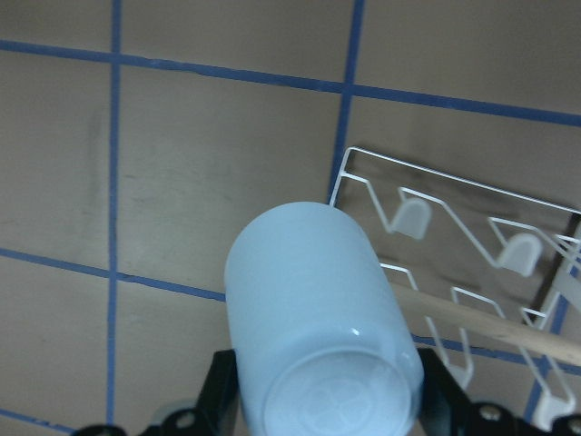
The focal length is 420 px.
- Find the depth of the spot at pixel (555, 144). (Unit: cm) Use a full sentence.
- Along the camera's viewing axis, the spot at pixel (555, 144) is 37.9 cm out.
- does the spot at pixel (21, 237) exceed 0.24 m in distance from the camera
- yes
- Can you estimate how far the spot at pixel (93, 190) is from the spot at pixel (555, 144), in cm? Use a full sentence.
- The segment joining the spot at pixel (555, 144) and the spot at pixel (93, 190) has a length of 46.9 cm.
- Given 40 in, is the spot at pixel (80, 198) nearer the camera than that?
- yes
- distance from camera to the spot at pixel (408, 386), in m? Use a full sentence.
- The spot at pixel (408, 386) lies at roughly 0.124 m from the camera.
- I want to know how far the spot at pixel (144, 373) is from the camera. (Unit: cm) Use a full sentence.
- The distance between the lens and the spot at pixel (144, 373) is 51.8 cm.
